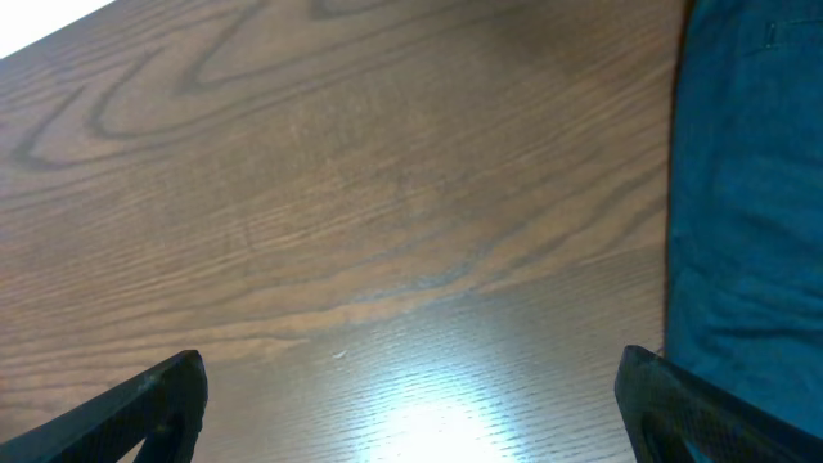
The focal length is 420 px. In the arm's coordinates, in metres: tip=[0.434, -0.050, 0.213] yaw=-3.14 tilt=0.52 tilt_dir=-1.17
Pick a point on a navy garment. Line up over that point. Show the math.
Navy garment: pixel (743, 328)
Where the gripper would land: (473, 289)
Gap right in the picture ≈ 0.171 m
Gap up in the picture ≈ -0.019 m
Picture right, in the arm's axes = (cos(yaw), sin(yaw)) = (cos(-3.14), sin(-3.14)) = (-1.000, -0.002)
Picture up, in the arm's axes = (-sin(yaw), cos(yaw)) = (0.002, -1.000)
Move = gap right · picture right + gap up · picture up = 0.171 · (-1.000, -0.002) + (-0.019) · (0.002, -1.000) = (-0.171, 0.019) m
New position = tip + move = (0.434, -0.050) + (-0.171, 0.019) = (0.263, -0.031) m
Length of the move = √((-0.171)² + 0.019²) = 0.172 m
Lined up before moving (within 0.02 m)? 0.172 ≥ 0.02, so no
